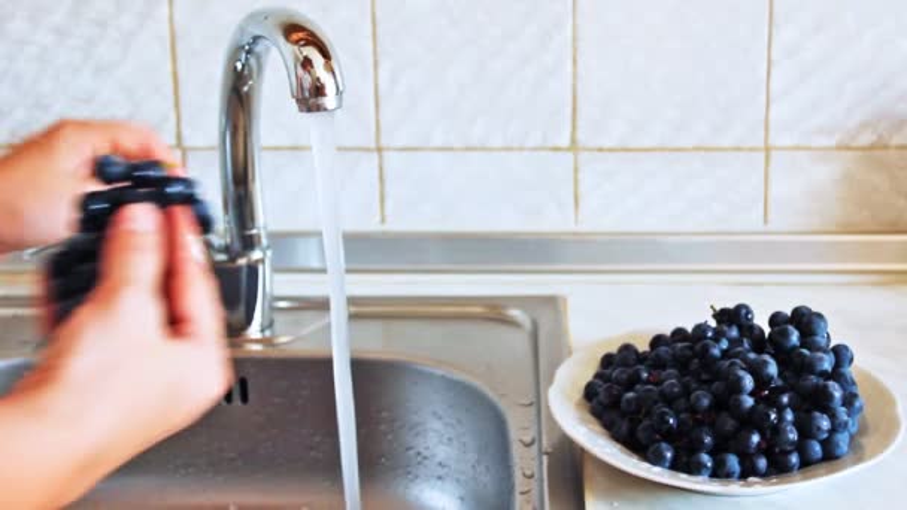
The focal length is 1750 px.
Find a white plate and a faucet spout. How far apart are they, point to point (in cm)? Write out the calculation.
White plate: at (631, 463), depth ≈ 116.6 cm
Faucet spout: at (243, 149), depth ≈ 147.5 cm
Gap in the image plane ≈ 37.4 cm
Depth gap = 147.5 − 116.6 = 30.9 cm
Total distance = √(gap in the image plane² + depth gap²) = √(37.4² + 30.9²) = 48.5 cm
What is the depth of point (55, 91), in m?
1.68
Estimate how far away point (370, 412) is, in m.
1.50
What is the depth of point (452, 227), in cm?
167.7
